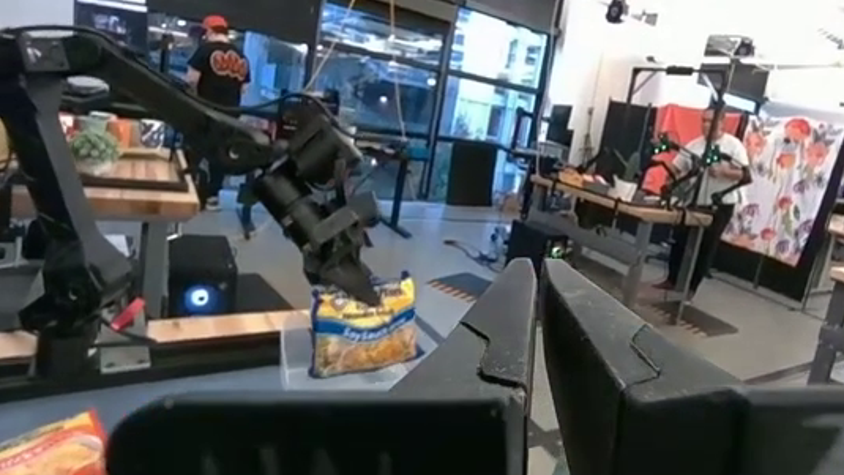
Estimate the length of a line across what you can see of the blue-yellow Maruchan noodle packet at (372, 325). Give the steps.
Actual span ≈ 11.9 cm
Edges: (312, 333), (414, 320)
Span in pixels = √((414 - 312)² + (333 - 320)²) = 103 px
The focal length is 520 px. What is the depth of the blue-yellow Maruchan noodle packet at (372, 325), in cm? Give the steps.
Distance from the camera = focal length × actual span / span in pixels = 520 × 11.9 / 103 = 60.1 cm
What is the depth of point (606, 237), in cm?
337.3
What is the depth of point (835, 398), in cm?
3.7
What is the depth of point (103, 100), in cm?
174.0
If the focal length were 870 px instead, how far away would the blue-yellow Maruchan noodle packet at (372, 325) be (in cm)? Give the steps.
Distance from the camera = focal length × actual span / span in pixels = 870 × 11.9 / 103 = 100.5 cm
